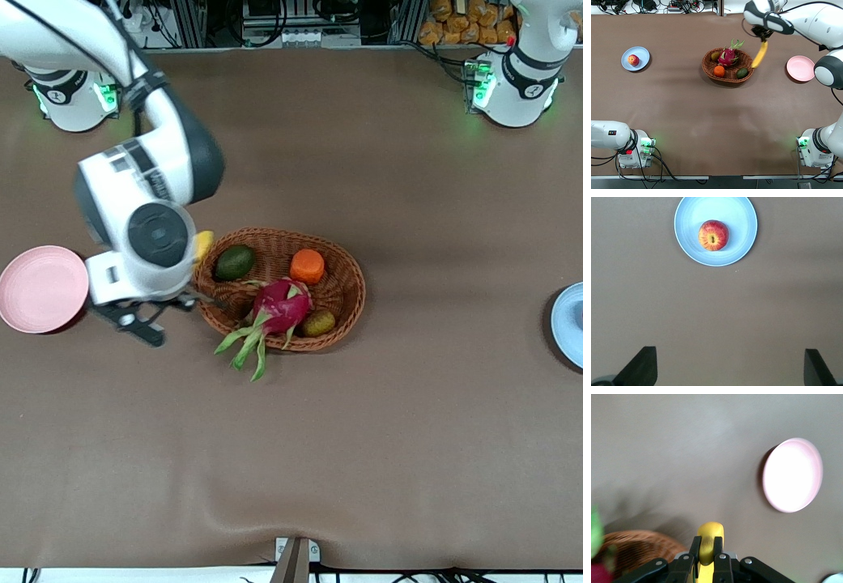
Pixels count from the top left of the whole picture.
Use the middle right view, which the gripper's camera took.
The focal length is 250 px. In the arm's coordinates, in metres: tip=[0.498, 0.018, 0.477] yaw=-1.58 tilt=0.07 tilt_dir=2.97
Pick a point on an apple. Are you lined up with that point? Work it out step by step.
Apple: pixel (712, 235)
Going straight down, the gripper lands at: (745, 263)
Error right in the picture ≈ -0.070 m
Error up in the picture ≈ 0.073 m
Picture right, in the arm's axes = (cos(yaw), sin(yaw)) = (cos(-1.58), sin(-1.58)) = (-0.009, -1.000)
Picture up, in the arm's axes = (-sin(yaw), cos(yaw)) = (1.000, -0.009)
Move = error right × picture right + error up × picture up = -0.070 × (-0.009, -1.000) + 0.073 × (1.000, -0.009) = (0.074, 0.069) m
Goal = tip + move = (0.498, 0.018) + (0.074, 0.069) = (0.572, 0.087) m
Distance to move = √(0.074² + 0.069²) = 0.101 m
Lined up (within 0.02 m)? 0.101 ≥ 0.02, so no
